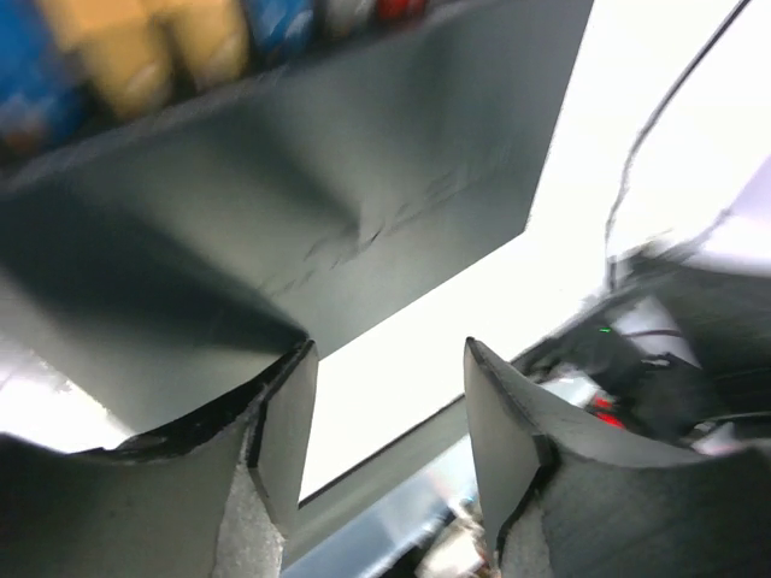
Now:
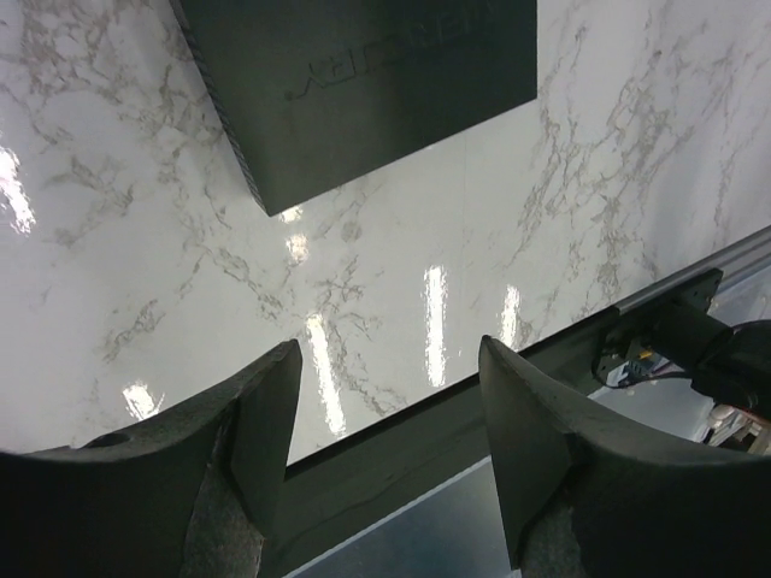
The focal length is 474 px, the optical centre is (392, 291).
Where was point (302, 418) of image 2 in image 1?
hidden
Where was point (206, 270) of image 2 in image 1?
hidden
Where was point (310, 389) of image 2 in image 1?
hidden
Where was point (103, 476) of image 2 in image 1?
on the gripper
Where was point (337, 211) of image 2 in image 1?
hidden
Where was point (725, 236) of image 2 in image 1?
hidden
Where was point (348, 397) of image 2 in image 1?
hidden
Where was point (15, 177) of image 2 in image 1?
out of view
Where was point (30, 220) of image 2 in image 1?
out of view
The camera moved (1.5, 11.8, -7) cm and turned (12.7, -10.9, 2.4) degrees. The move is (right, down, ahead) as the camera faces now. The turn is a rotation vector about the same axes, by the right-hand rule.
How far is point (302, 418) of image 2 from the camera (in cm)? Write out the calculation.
In image 1: hidden, so can't triangulate
Estimated depth ≈ 32.2 cm
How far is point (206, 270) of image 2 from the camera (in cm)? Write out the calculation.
In image 1: hidden, so can't triangulate
Estimated depth ≈ 23.5 cm
